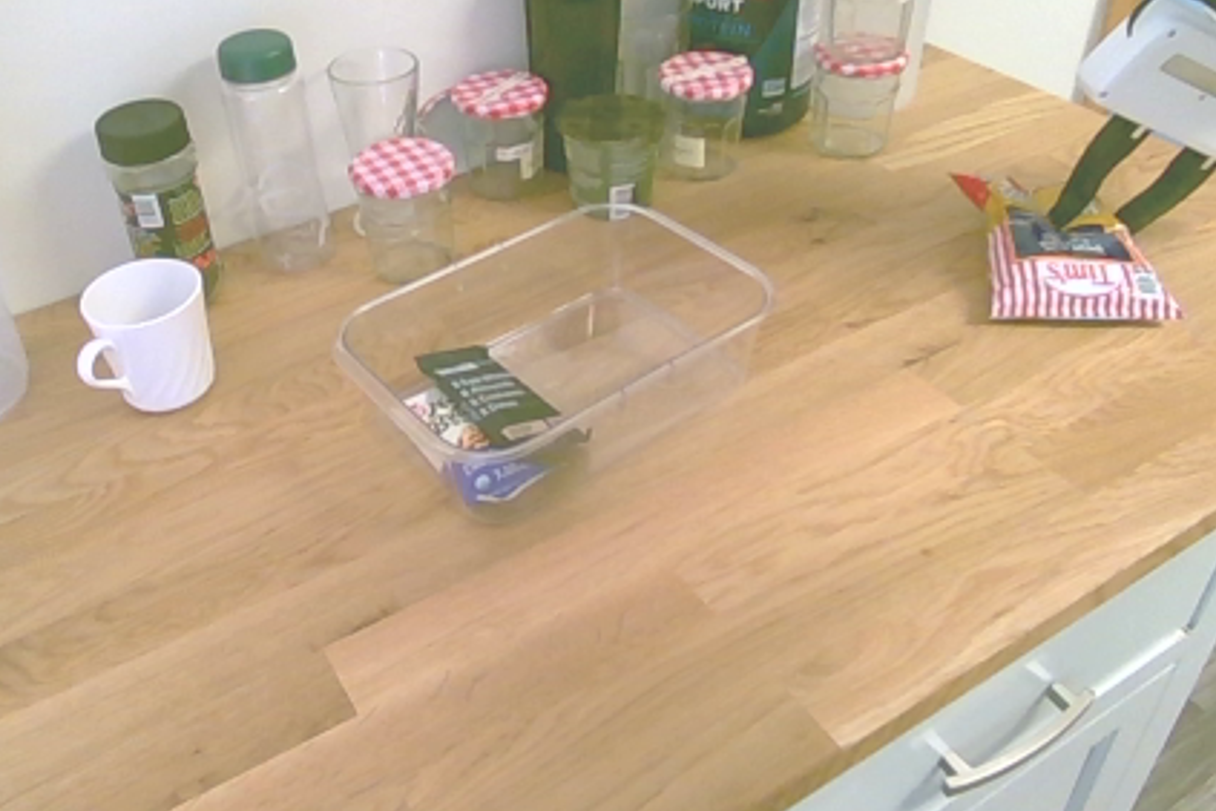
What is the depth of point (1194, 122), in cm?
81.1
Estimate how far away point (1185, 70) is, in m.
0.79
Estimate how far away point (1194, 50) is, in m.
0.77
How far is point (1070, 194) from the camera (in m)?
0.87
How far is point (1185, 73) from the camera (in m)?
0.79
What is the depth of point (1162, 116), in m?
0.81
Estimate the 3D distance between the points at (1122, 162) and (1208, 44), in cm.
9.9
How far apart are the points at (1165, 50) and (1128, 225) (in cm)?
17.0
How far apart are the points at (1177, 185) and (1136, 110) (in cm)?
10.0
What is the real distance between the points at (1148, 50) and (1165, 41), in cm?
1.1
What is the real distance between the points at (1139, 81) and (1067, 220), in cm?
12.1
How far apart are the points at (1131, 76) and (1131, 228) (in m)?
0.16
